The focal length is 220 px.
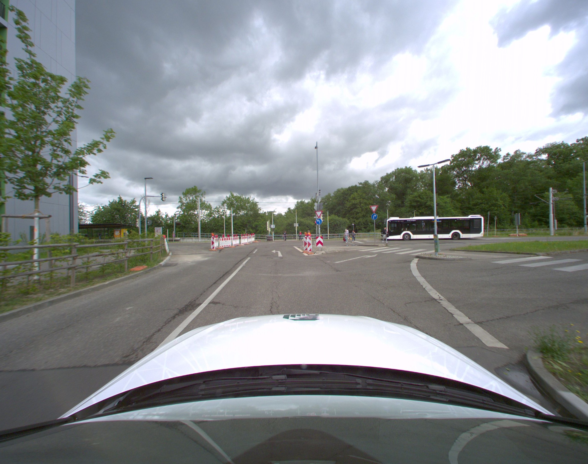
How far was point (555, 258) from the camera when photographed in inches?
446

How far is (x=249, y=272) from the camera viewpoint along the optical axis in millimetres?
8384

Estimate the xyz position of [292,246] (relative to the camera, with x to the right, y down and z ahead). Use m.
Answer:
(-0.60, 1.64, 23.70)

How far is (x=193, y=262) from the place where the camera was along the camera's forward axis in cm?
1179

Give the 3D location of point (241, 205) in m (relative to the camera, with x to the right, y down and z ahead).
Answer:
(-12.78, -5.57, 49.70)

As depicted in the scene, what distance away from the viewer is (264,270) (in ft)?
29.1

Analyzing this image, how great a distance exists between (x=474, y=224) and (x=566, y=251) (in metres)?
15.8

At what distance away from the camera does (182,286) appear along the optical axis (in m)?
6.28

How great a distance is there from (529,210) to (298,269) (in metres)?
71.7

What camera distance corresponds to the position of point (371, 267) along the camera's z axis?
30.6 ft

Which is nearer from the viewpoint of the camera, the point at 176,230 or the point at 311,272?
the point at 311,272

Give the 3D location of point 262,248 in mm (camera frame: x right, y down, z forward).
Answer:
(-3462, 1679, 21351)

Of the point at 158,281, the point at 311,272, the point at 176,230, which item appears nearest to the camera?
the point at 158,281

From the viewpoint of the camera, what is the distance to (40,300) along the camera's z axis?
4719 mm

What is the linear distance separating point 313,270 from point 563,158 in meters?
98.4

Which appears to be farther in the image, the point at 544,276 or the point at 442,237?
the point at 442,237

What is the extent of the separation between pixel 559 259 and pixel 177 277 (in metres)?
17.5

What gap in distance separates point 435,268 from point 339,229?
44.3 metres

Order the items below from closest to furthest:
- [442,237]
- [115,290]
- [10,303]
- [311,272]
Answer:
[10,303], [115,290], [311,272], [442,237]

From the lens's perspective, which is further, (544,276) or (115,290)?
(544,276)

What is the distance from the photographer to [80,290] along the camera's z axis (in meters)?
5.60

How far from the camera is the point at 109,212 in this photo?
50.8 metres

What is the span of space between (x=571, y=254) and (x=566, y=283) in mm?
9205
